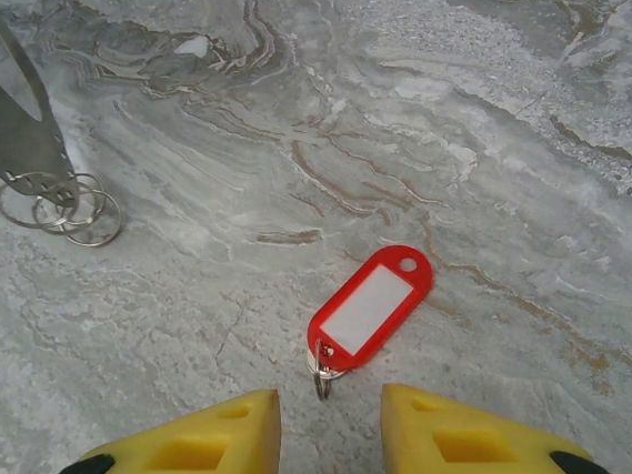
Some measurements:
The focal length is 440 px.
- Which has the larger depth value, the key tag seen at (369, 308) or the spot at pixel (447, 77)? Answer in a sentence.
- It would be the spot at pixel (447, 77).
- Which object has the greater depth, the spot at pixel (101, 200) or the spot at pixel (631, 420)? Answer in a sentence.
- The spot at pixel (101, 200) is farther.
- From this vantage point, how far off is the spot at pixel (345, 292)? Tell me briefly.
- Looks like 5.4 in.
- As seen in the photo, which lies farther from the camera: the spot at pixel (246, 306) or the spot at pixel (232, 86)? Answer in a sentence.
- The spot at pixel (232, 86) lies farther out.
- Let me know whether the spot at pixel (230, 100) is farther from the camera than 10 in. (Y/N)
- N.
- Find the real distance, not the image one, between the key tag seen at (369, 308) and the spot at pixel (101, 200). Tell me briefly.
- 5.1 in or so.
